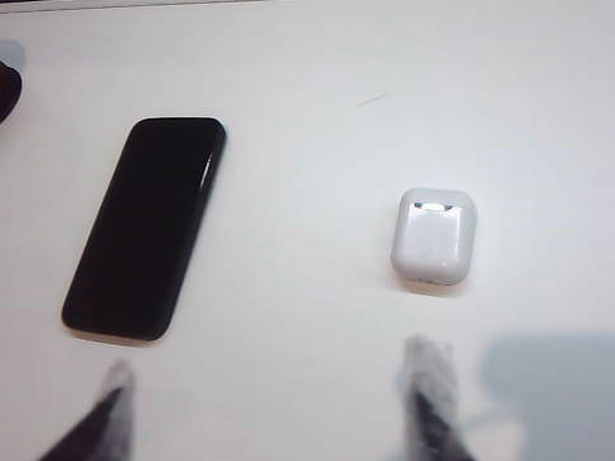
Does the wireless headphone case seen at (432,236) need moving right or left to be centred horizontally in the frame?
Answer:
Left
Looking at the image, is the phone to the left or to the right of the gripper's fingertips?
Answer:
Left
